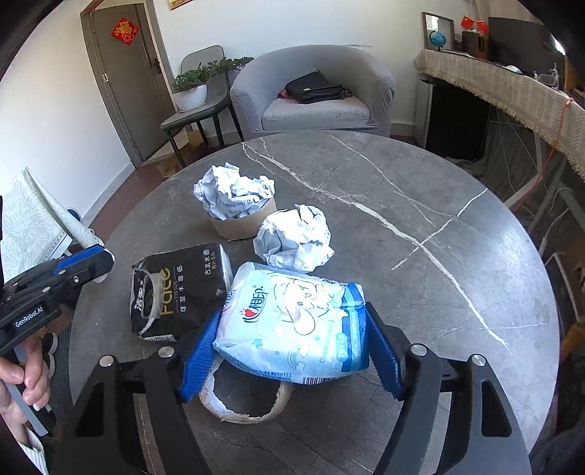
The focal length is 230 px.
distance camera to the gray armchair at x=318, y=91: 902 millimeters
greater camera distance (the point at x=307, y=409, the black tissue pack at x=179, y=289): The black tissue pack at x=179, y=289
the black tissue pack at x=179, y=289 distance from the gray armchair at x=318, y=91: 1120 millimeters
